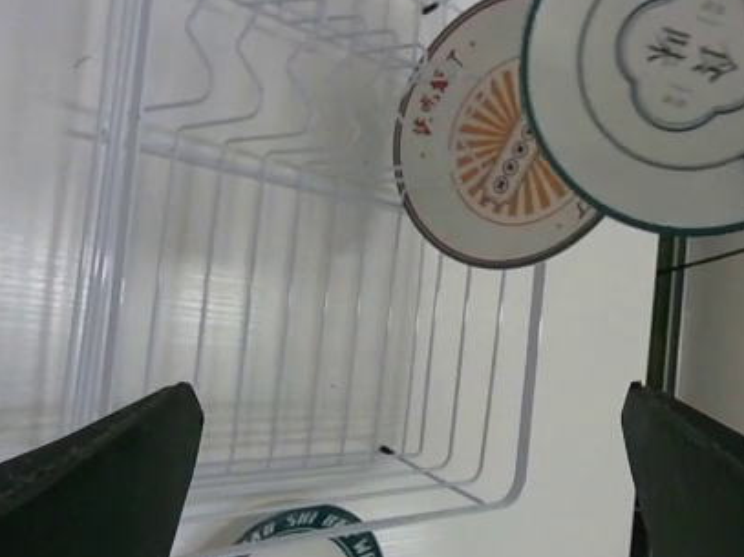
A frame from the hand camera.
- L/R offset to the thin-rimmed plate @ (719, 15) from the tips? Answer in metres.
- For the thin-rimmed plate @ (719, 15): 0.151m to the right.
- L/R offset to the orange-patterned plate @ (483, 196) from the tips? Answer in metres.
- For the orange-patterned plate @ (483, 196): 0.039m to the right.
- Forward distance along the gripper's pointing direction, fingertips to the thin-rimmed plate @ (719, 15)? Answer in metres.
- 0.264m ahead.
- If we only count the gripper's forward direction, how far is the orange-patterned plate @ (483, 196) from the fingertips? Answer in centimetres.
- 29.7cm or so.
